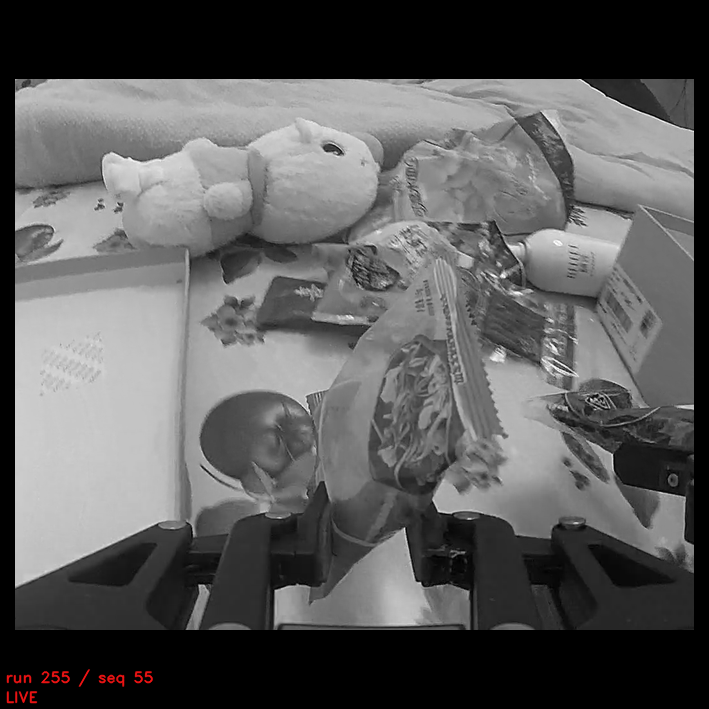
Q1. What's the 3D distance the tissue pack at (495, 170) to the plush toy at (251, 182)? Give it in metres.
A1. Around 0.23 meters.

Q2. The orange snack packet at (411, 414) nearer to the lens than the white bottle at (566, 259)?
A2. Yes.

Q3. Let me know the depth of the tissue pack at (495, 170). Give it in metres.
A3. Around 0.43 meters.

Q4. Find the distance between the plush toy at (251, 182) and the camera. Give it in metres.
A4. Around 0.37 meters.

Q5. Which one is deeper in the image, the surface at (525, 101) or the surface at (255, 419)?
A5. The surface at (525, 101).

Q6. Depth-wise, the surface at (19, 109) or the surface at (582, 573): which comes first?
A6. The surface at (582, 573).

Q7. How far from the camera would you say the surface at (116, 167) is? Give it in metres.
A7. Around 0.32 meters.

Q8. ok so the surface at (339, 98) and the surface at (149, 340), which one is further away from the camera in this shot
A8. The surface at (339, 98).

